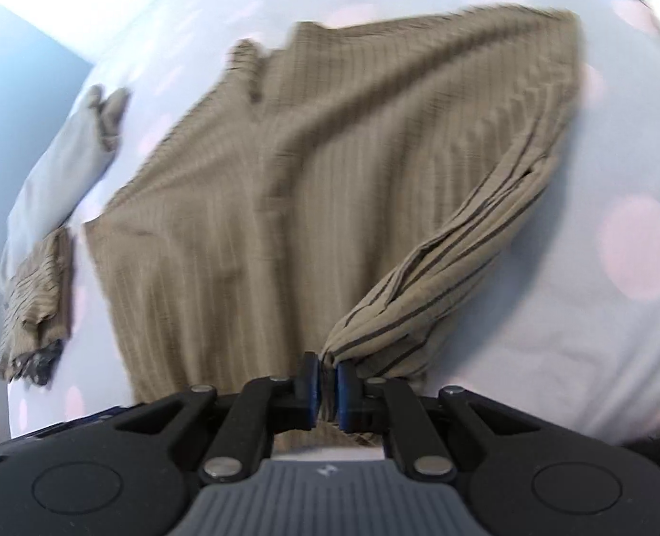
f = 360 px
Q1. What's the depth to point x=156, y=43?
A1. 27.0 in from the camera.

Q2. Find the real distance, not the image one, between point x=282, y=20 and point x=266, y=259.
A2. About 15.5 in apart.

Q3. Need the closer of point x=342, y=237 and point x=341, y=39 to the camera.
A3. point x=342, y=237

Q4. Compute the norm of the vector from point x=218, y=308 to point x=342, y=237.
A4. 4.4 in

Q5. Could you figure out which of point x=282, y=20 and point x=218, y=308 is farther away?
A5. Point x=282, y=20 is the more distant one.

